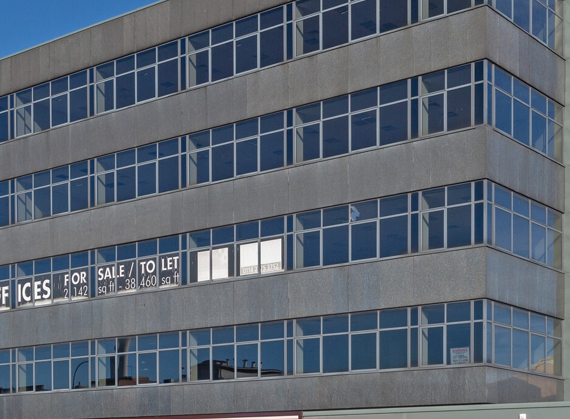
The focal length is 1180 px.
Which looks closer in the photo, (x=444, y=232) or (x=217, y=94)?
(x=444, y=232)

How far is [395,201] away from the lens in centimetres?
3922

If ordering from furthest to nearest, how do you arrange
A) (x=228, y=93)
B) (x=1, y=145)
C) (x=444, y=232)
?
(x=1, y=145)
(x=228, y=93)
(x=444, y=232)

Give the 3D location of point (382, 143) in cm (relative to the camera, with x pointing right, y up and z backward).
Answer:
(330, 224, -3969)

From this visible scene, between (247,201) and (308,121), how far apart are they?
3.89 meters

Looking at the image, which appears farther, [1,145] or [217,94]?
[1,145]

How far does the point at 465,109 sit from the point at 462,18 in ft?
9.71

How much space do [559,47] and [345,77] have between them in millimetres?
7846

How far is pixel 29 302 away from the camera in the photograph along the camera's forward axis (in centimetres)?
5182

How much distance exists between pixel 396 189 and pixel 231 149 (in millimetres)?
8015

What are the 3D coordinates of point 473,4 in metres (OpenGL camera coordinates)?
(6.07, 6.62, -37.78)

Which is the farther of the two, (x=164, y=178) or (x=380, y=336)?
(x=164, y=178)

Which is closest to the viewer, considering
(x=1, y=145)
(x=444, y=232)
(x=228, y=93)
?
(x=444, y=232)

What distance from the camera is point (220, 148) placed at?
44.9 metres

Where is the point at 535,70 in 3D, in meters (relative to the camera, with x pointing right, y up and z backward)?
(8.57, 4.76, -40.00)

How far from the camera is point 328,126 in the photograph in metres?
41.4

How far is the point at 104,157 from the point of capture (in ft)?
162

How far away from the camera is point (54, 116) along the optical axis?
2037 inches

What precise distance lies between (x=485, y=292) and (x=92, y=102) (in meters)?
21.1

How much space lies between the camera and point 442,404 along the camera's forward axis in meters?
37.1

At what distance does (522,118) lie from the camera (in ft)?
129

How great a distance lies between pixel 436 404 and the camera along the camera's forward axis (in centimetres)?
3720

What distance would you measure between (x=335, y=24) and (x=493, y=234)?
9.83 metres
